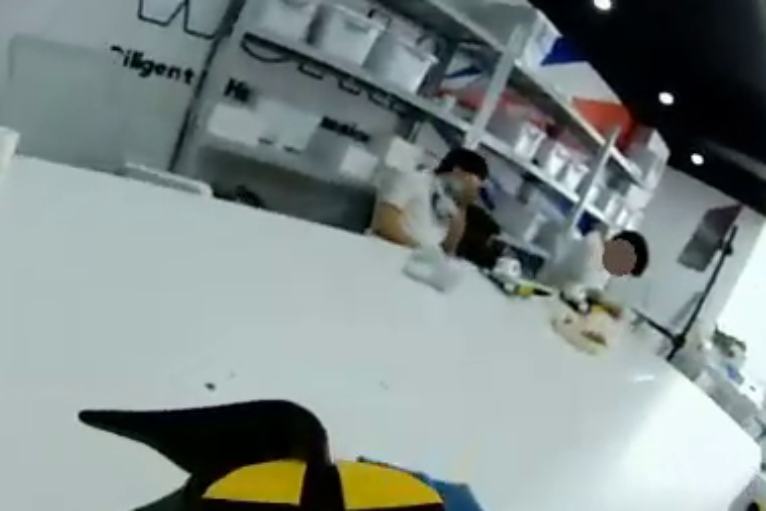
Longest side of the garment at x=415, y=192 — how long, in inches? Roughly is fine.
15 in
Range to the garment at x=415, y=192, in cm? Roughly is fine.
198 cm
